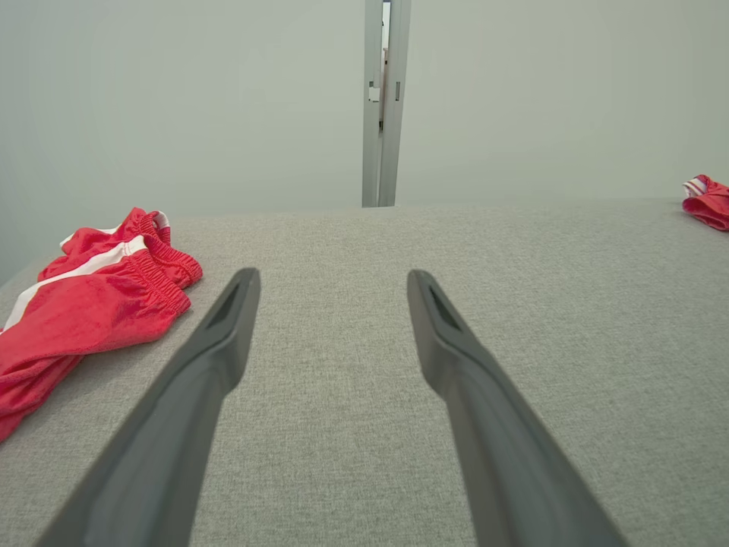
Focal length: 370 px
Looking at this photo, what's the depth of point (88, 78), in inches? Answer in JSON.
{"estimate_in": 24.1}
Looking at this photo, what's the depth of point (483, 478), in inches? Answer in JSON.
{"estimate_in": 2.6}
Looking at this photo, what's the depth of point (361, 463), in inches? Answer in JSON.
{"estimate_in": 8.4}
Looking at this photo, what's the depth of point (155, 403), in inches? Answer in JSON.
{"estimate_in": 2.4}
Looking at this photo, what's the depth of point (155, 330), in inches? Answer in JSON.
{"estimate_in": 10.5}
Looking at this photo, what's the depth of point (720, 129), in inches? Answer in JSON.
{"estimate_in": 35.3}
